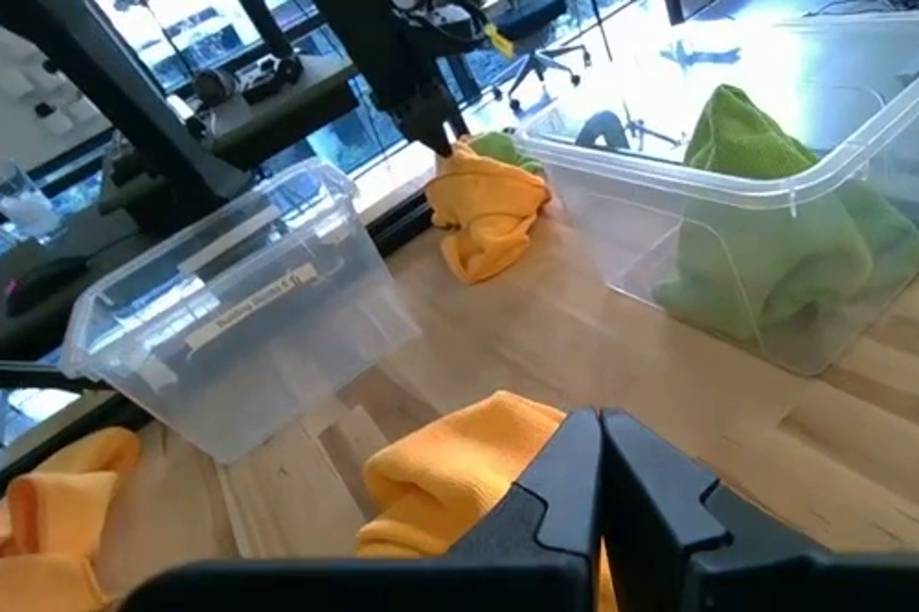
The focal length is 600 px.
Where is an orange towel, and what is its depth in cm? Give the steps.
Pixel: (486, 195)
Edges: (452, 268), (501, 163)
Span in pixels = √((501 - 452)² + (268 - 163)²) = 116 px
Actual span ≈ 11.9 cm
Depth = focal length × actual span / span in pixels = 600 × 11.9 / 116 = 61.6 cm
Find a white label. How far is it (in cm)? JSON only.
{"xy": [302, 274], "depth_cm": 48.1}
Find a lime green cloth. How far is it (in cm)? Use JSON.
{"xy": [771, 263], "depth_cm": 33.2}
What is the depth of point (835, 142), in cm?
42.7
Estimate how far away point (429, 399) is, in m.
0.492
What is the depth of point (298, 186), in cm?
58.9
